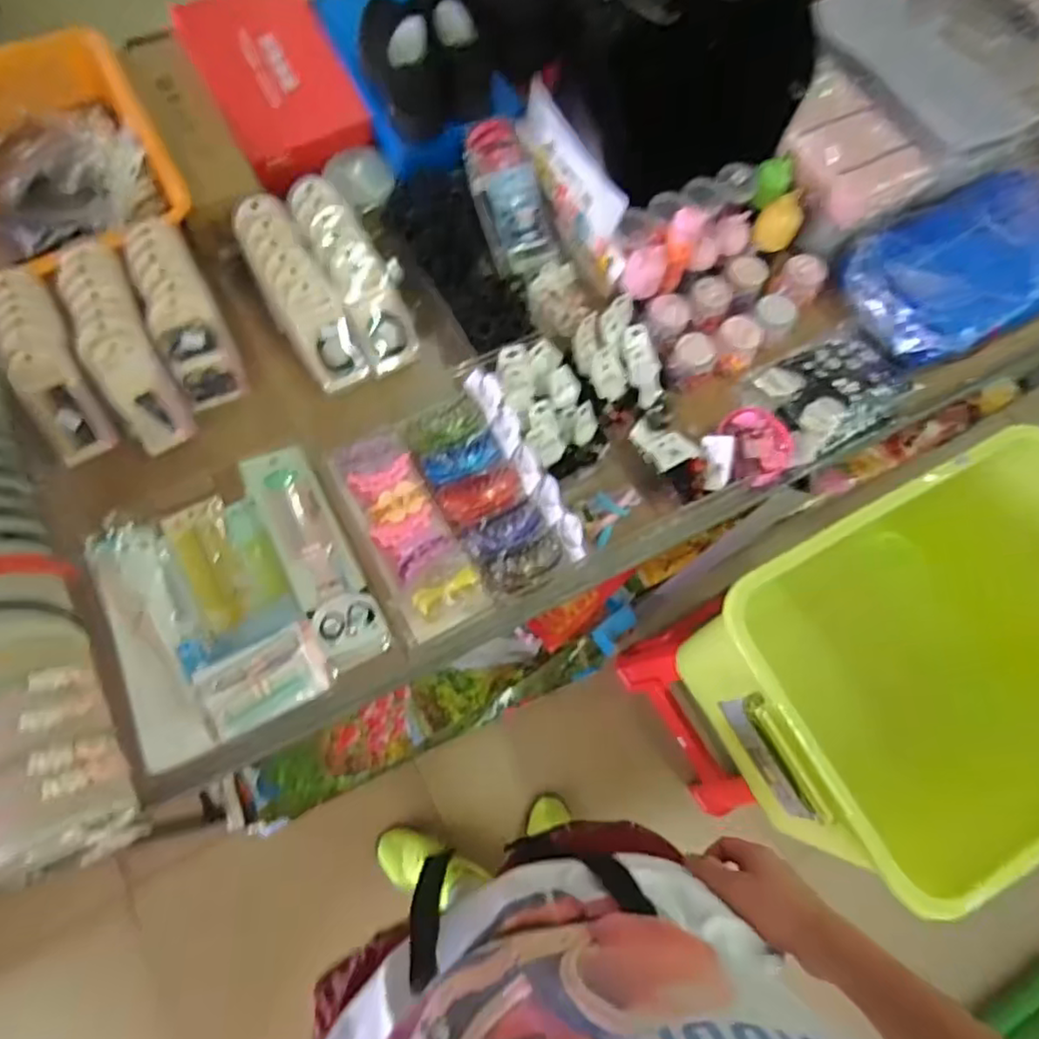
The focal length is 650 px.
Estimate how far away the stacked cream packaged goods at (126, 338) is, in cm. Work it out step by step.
Opposite edges: (70, 248), (165, 452)
Physical span ≈ 28.1 cm
Span in pixels = √((165 − 70)² + (452 − 248)²) = 225 px
Distance = focal length × physical span ÷ span in pixels = 650 × 28.1 ÷ 225 = 81.2 cm
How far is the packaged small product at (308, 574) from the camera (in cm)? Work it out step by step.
Opposite edges: (266, 453), (366, 660)
Physical span ≈ 26.7 cm
Span in pixels = √((366 − 266)² + (660 − 453)²) = 230 px
Distance = focal length × physical span ÷ span in pixels = 650 × 26.7 ÷ 230 = 75.5 cm
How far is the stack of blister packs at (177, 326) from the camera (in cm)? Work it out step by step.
Opposite edges: (141, 221), (223, 404)
Physical span ≈ 25.7 cm
Span in pixels = √((223 − 141)² + (404 − 221)²) = 201 px
Distance = focal length × physical span ÷ span in pixels = 650 × 25.7 ÷ 201 = 83.1 cm
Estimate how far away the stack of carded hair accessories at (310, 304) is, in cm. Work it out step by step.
Opposite edges: (245, 197), (353, 385)
Physical span ≈ 29.0 cm
Span in pixels = √((353 − 245)² + (385 − 197)²) = 217 px
Distance = focal length × physical span ÷ span in pixels = 650 × 29.0 ÷ 217 = 86.9 cm
